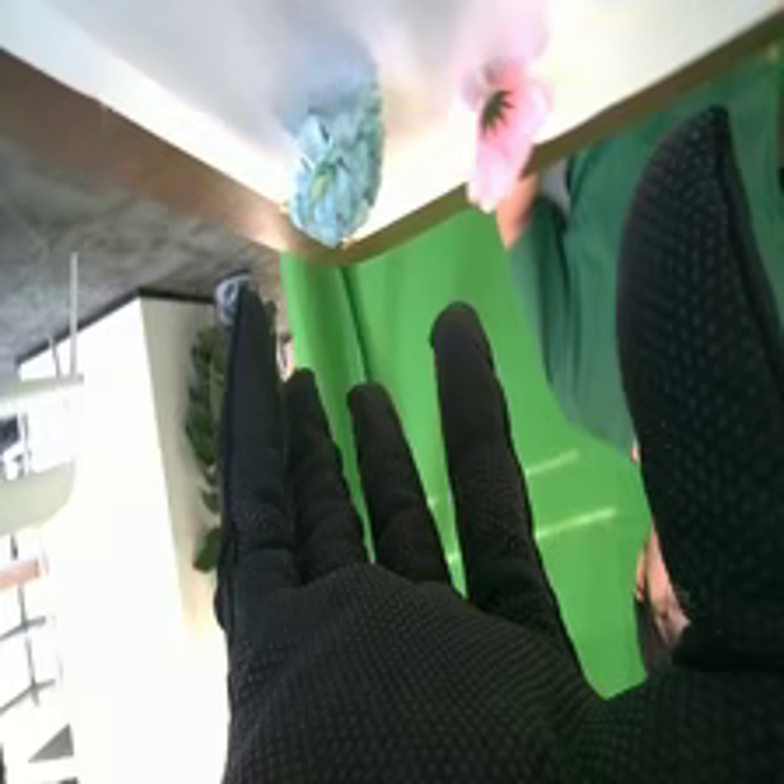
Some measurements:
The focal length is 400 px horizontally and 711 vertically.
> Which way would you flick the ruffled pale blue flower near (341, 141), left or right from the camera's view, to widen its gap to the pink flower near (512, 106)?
left
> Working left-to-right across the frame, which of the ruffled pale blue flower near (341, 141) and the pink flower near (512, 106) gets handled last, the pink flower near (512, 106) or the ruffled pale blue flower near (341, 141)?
the pink flower
